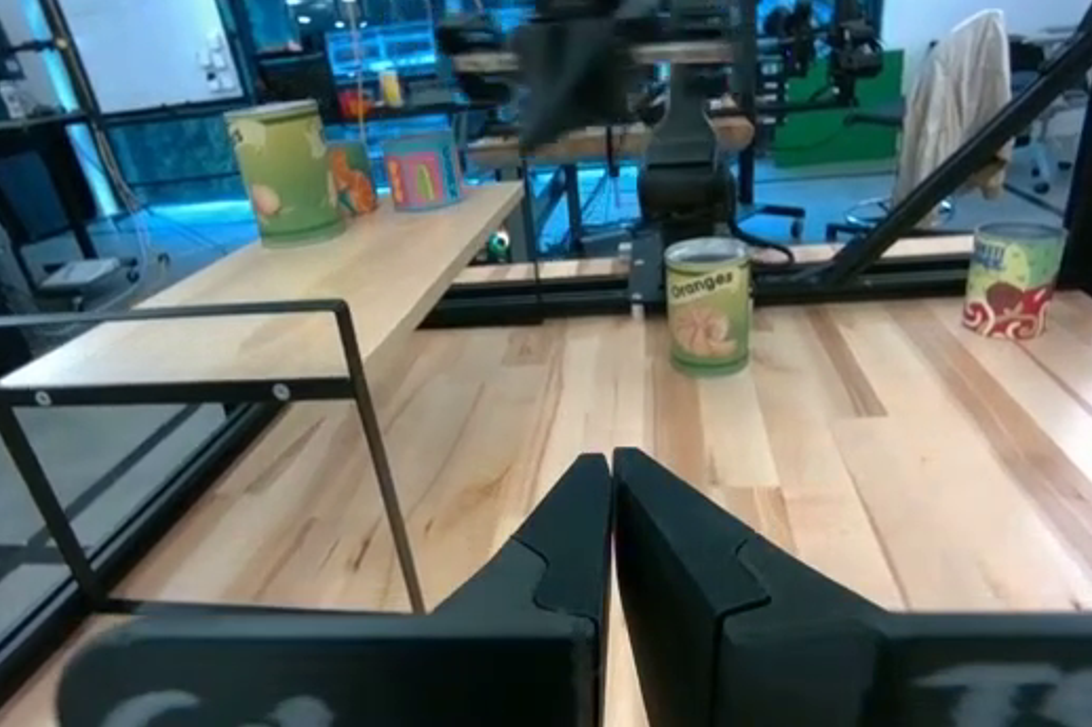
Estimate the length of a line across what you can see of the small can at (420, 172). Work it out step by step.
Actual size ≈ 5.6 cm
Edge pixels: (392, 178), (458, 165)
Size in pixels = √((458 − 392)² + (178 − 165)²) = 67 px
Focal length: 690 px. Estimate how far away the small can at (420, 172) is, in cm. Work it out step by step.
Depth = focal length × actual size ÷ size in pixels = 690 × 5.6 ÷ 67 = 57.7 cm
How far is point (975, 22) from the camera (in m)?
2.502
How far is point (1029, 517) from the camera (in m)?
0.379
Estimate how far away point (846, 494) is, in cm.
41.5
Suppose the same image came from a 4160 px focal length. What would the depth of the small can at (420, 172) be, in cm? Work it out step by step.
Depth = focal length × actual size ÷ size in pixels = 4160 × 5.6 ÷ 67 = 347.7 cm
